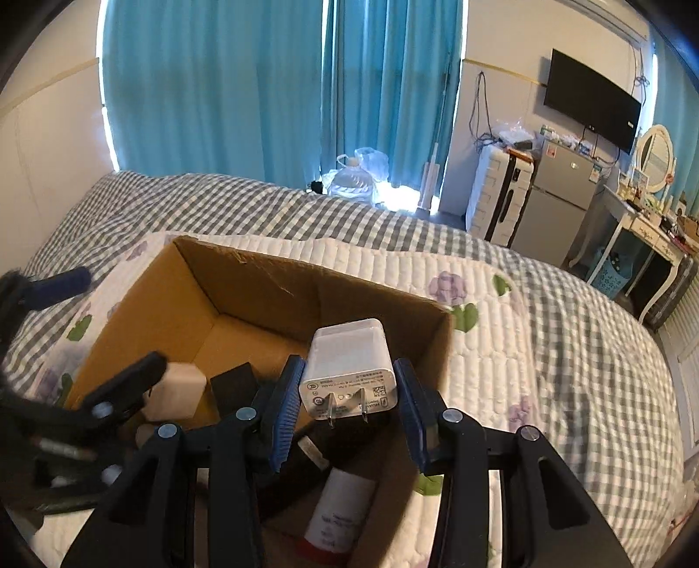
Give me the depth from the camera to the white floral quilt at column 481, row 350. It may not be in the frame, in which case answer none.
23.5 cm from the camera.
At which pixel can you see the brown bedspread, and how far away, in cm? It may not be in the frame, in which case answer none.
none
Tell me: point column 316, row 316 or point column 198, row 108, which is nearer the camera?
Point column 316, row 316 is closer.
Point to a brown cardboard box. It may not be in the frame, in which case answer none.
column 262, row 280
